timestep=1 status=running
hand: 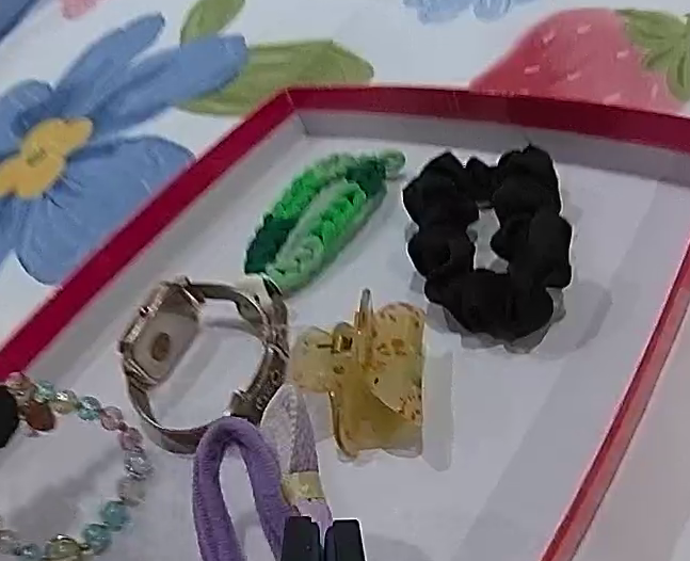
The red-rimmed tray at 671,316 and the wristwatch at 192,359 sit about 16 cm from each other.
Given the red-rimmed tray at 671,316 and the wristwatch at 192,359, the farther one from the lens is the wristwatch.
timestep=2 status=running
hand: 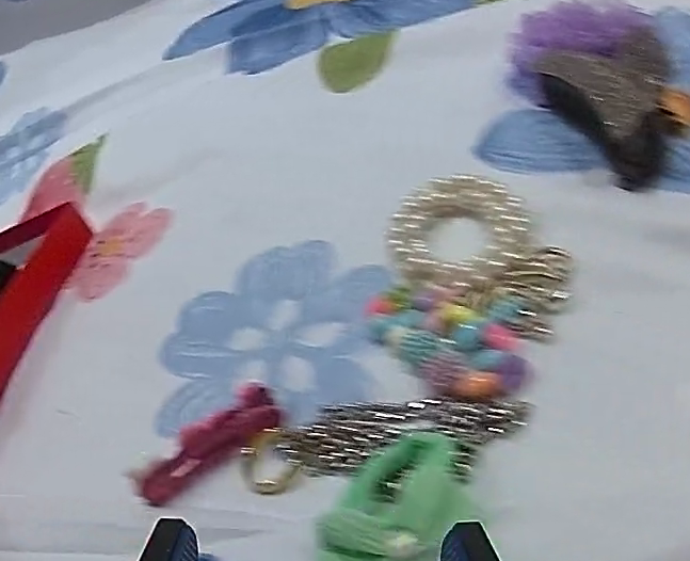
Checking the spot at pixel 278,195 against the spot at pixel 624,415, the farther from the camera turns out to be the spot at pixel 278,195.
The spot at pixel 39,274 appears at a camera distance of 35 cm.
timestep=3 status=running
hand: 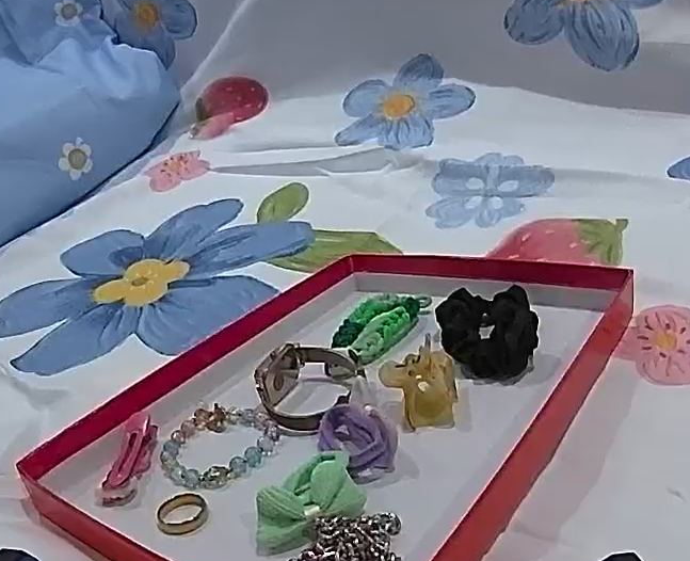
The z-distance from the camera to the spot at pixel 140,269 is 56 cm.
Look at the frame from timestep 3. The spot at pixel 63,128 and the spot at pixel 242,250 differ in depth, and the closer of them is the spot at pixel 242,250.
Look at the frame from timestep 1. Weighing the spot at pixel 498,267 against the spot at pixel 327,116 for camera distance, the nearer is the spot at pixel 498,267.
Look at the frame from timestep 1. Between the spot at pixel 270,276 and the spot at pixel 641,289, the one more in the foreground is the spot at pixel 641,289.
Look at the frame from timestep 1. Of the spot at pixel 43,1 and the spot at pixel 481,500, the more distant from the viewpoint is the spot at pixel 43,1.
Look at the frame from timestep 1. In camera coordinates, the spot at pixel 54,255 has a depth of 31 cm.
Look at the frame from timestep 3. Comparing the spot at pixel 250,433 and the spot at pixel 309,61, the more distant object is the spot at pixel 309,61.
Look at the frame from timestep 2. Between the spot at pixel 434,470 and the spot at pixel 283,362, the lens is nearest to the spot at pixel 434,470.
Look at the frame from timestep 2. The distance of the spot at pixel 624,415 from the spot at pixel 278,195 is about 21 cm.
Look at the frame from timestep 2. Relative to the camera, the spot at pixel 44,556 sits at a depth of 21 cm.
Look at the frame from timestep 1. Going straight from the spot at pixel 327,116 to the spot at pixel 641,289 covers 17 cm.
